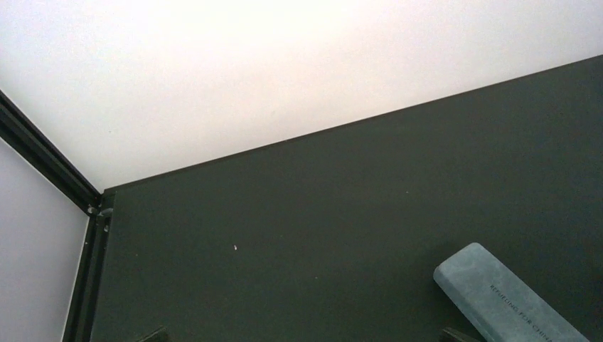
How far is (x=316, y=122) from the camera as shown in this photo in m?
0.585

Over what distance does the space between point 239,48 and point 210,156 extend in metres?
0.206

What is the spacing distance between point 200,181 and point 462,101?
0.516 meters

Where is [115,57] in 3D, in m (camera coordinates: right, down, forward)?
(-0.262, -0.161, 0.426)

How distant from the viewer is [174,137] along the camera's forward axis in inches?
20.82

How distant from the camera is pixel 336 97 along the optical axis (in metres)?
0.560

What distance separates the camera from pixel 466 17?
1.708 ft

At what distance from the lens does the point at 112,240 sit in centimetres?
46.9

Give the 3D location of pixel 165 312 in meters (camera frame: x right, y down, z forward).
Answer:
(-0.174, 0.174, 0.386)

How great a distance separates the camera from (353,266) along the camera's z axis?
400 millimetres

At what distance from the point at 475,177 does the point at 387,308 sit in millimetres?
253

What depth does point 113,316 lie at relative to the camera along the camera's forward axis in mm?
390

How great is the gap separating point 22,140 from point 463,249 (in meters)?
0.622

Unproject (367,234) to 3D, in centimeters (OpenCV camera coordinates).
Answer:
(8.8, 8.4, 42.9)

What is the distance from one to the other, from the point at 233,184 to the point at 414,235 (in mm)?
294

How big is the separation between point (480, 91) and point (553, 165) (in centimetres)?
21.2

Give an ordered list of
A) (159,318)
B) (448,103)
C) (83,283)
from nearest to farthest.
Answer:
(159,318)
(83,283)
(448,103)

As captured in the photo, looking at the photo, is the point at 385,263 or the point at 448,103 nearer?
the point at 385,263

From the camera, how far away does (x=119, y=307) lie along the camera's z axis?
1.300ft

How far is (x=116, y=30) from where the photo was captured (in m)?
0.406

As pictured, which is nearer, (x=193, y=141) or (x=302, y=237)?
(x=302, y=237)

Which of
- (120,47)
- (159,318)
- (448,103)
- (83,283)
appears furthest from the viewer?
(448,103)

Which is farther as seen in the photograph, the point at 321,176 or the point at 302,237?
the point at 321,176
